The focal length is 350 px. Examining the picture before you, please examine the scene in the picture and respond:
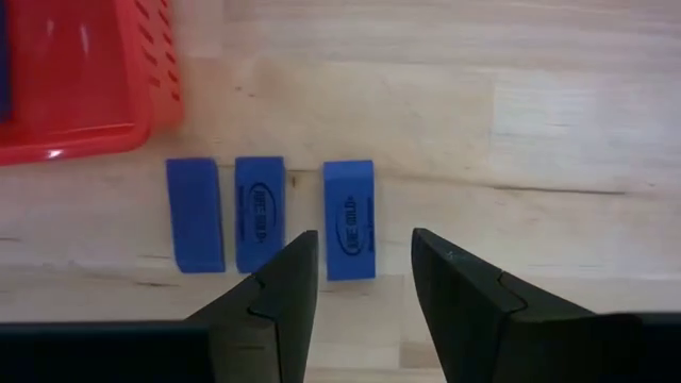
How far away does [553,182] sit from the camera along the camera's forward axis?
5.99 inches

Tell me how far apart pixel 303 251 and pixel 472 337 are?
1.73 inches

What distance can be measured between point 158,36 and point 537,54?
0.496ft

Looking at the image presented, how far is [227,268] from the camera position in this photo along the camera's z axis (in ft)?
0.51

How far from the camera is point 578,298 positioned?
0.16 metres

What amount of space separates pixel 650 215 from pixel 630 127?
0.04 metres

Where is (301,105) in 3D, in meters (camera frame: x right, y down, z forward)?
(-0.015, -0.036, 0.147)

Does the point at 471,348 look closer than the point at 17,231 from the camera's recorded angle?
Yes

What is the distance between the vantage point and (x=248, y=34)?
0.14 m

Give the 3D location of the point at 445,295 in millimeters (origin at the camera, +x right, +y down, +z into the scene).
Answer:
(27, 26, 87)

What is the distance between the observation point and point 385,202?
0.15m

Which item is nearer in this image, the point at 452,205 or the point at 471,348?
the point at 471,348

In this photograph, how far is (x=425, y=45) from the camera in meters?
0.14

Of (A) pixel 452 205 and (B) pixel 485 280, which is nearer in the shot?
(B) pixel 485 280

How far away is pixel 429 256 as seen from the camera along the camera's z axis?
0.10m

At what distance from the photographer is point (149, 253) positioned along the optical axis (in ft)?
0.51

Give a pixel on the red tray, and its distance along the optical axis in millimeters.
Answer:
(73, 79), 143 millimeters

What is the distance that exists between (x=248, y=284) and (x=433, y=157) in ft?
0.34
